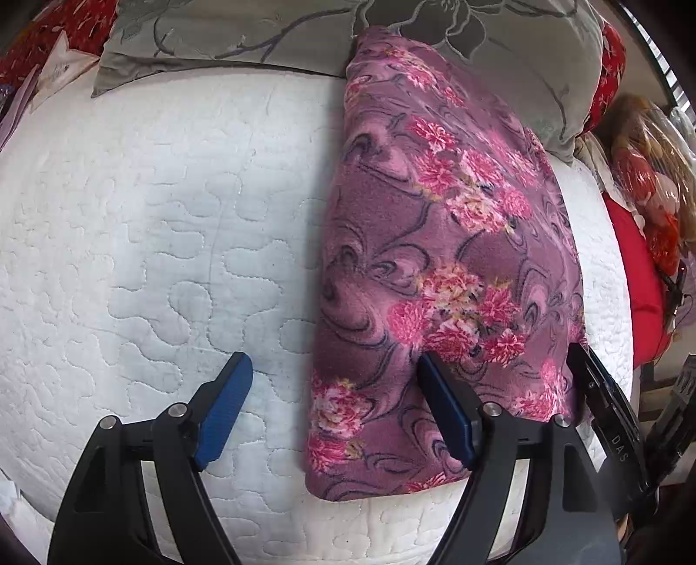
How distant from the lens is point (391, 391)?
10.1 centimetres

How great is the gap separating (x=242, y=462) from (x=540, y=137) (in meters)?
0.458

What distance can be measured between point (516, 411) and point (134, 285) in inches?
8.48

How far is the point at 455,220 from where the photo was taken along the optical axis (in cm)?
11.7

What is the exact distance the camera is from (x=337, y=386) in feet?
0.328

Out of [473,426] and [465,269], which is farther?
[465,269]

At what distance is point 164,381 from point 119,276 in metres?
0.058

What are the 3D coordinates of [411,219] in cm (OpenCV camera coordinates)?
(3.2, -2.9, 11.2)

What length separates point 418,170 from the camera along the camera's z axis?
0.119 meters

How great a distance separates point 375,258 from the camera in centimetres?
10.8

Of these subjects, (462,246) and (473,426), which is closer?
(473,426)

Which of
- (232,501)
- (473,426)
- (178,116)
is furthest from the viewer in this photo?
(178,116)

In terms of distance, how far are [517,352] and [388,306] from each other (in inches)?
3.35

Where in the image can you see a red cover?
(644, 283)

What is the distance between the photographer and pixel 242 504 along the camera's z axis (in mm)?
88

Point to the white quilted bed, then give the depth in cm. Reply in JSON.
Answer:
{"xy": [152, 239], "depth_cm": 11.2}

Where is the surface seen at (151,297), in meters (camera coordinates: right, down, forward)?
(-0.091, 0.006, 0.106)

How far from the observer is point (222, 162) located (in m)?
0.133

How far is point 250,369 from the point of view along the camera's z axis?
0.355 feet
